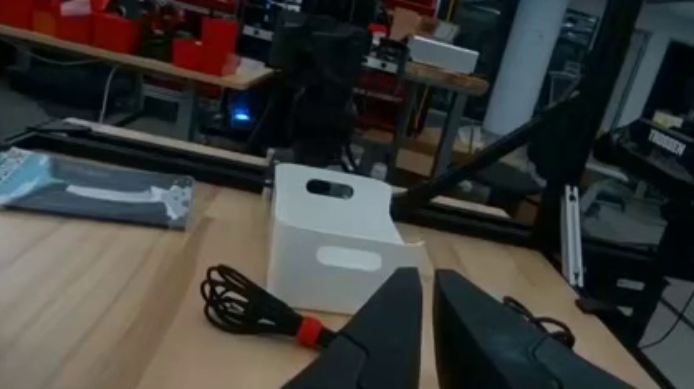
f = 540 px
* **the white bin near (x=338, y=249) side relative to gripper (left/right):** Left.
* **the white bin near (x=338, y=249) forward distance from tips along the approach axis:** 36.2 centimetres.
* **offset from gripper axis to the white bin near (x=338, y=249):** 5.5 centimetres left, 15.5 centimetres down.
